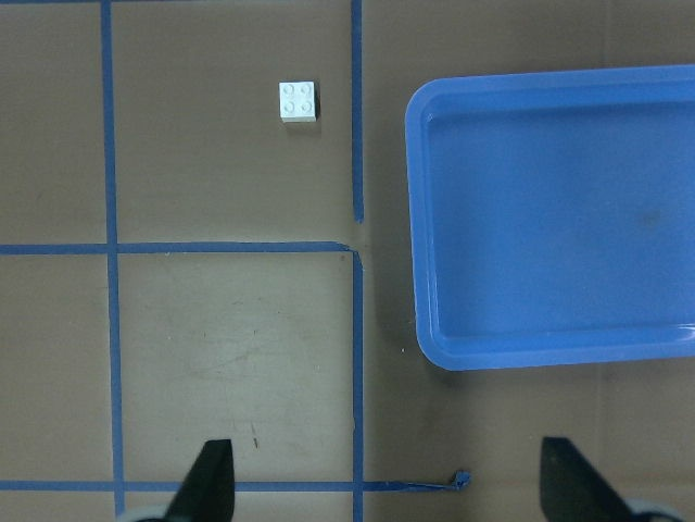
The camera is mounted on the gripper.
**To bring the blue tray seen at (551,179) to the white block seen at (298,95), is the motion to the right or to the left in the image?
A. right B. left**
B

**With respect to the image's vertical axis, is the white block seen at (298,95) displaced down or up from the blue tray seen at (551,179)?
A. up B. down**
A

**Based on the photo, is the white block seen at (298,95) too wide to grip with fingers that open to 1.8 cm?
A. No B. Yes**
B

